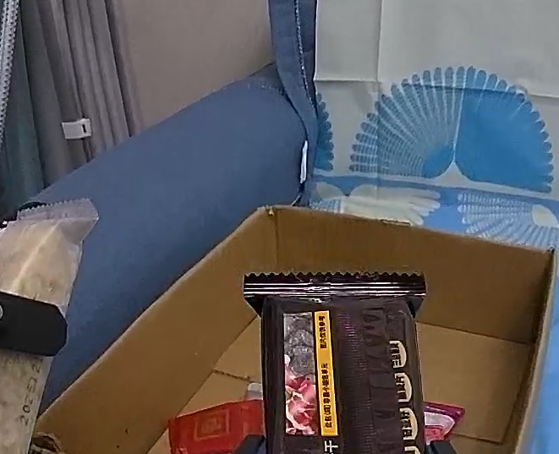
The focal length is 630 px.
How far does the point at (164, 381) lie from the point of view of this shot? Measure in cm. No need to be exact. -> About 49 cm from the camera.
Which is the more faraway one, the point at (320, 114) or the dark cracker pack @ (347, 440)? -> It's the point at (320, 114).
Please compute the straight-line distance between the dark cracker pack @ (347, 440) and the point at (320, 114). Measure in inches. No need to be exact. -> I get 30 in.
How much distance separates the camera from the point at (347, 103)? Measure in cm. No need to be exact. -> It's roughly 85 cm from the lens.
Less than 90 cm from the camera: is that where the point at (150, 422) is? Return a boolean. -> True
